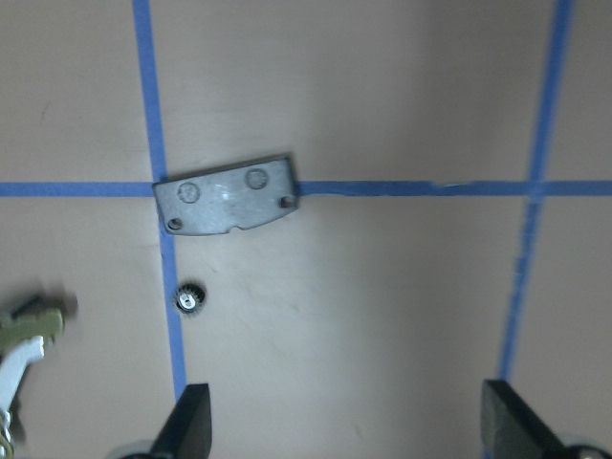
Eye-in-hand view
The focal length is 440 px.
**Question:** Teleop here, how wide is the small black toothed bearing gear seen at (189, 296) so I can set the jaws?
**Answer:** 2.0 cm.

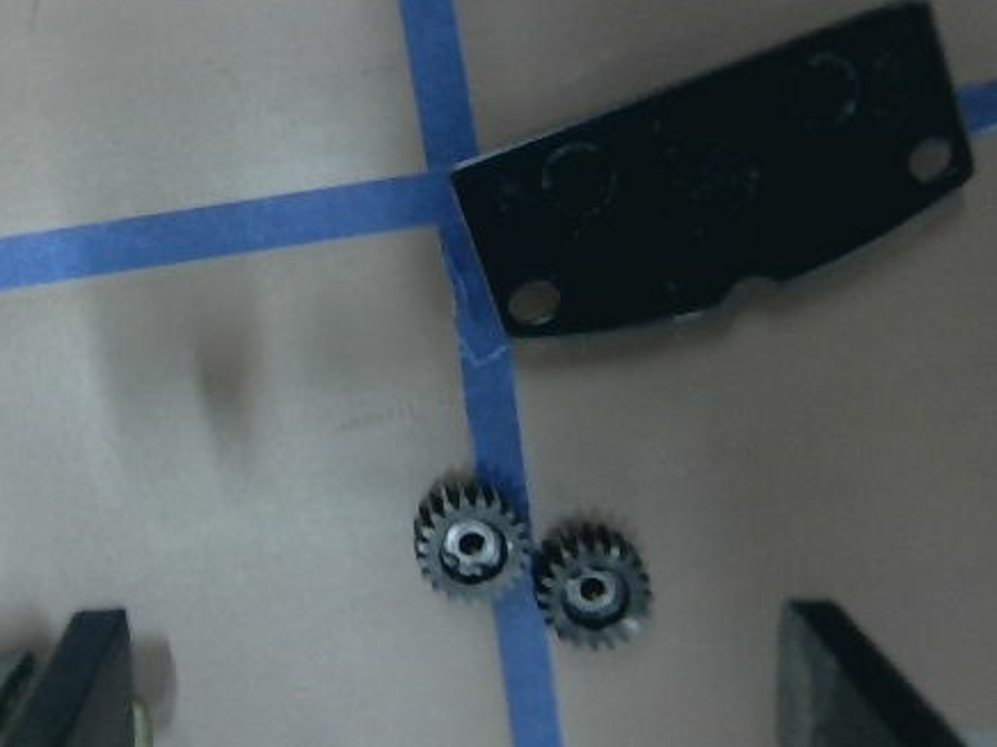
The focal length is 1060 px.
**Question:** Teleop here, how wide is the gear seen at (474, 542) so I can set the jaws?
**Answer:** 2.2 cm.

